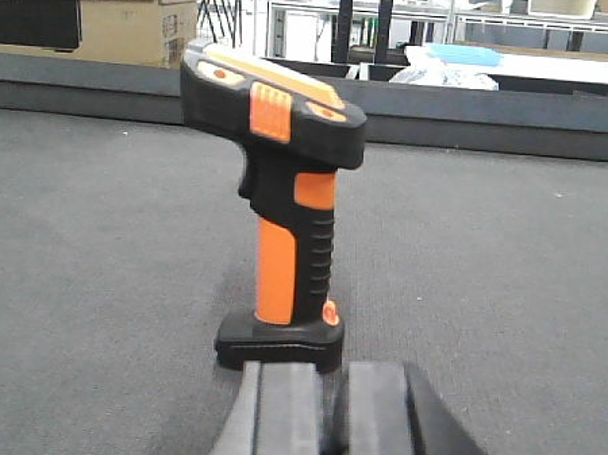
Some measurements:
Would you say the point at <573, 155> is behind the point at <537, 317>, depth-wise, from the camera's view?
Yes.
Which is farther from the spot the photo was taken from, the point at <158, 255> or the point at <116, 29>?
point at <116, 29>
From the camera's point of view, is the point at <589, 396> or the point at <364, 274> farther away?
point at <364, 274>
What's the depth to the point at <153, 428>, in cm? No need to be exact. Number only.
36
